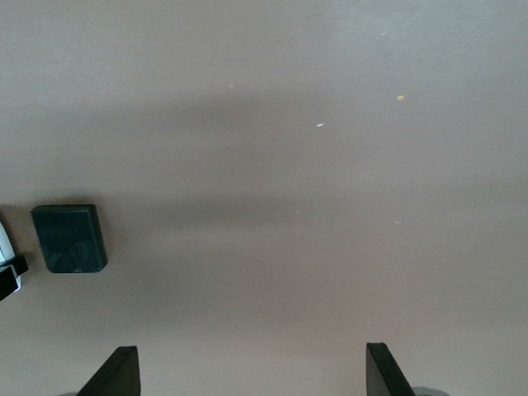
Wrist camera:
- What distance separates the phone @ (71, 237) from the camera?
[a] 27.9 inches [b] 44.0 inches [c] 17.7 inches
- c
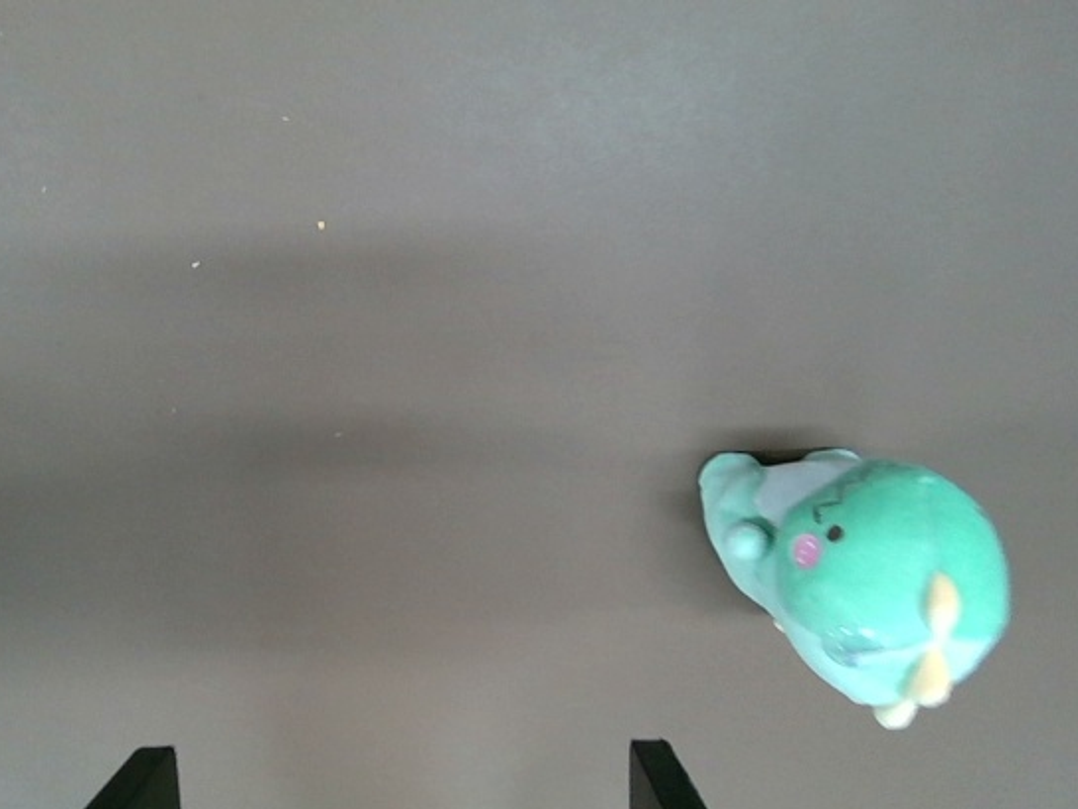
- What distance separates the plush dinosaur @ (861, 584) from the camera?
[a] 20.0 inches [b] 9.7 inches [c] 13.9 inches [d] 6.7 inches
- c
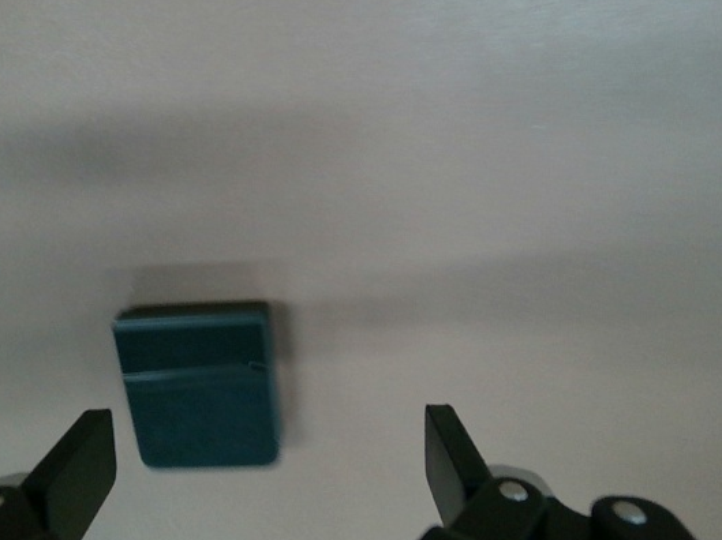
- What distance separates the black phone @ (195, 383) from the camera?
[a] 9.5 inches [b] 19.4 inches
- a
